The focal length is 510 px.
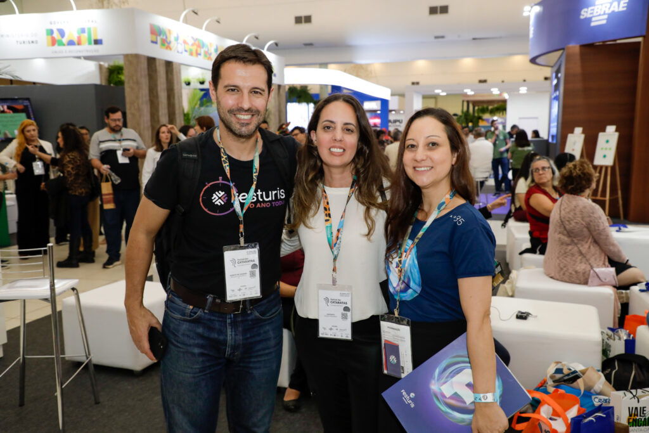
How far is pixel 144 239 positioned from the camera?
1556mm

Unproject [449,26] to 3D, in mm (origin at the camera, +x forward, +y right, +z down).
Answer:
(13242, 3260, -4960)

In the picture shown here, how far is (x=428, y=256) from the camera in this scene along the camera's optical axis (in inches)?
57.3

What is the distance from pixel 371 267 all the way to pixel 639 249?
12.2ft

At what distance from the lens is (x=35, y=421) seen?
260cm

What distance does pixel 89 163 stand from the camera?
224 inches

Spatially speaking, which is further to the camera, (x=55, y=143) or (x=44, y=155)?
(x=55, y=143)

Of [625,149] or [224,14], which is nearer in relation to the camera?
[625,149]

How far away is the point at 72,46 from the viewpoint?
7.34 metres

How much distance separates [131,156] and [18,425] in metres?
3.50

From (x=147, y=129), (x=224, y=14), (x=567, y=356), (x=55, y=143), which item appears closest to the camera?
(x=567, y=356)

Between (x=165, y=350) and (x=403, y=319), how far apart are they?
74cm

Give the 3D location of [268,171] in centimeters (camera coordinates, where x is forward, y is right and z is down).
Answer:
(162, -18, -14)

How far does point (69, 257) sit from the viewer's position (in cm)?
580

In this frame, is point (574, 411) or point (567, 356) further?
point (567, 356)

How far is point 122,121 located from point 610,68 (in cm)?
772

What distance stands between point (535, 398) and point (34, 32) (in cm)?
819

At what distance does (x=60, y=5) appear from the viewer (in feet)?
39.2

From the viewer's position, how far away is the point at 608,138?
796cm

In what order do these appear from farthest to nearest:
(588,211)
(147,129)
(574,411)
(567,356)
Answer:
(147,129) > (588,211) > (567,356) > (574,411)

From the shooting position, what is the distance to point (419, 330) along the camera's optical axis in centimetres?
150

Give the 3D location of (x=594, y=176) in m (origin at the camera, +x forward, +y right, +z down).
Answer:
(3.43, 1.83, -0.27)

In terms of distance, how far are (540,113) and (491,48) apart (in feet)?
16.3
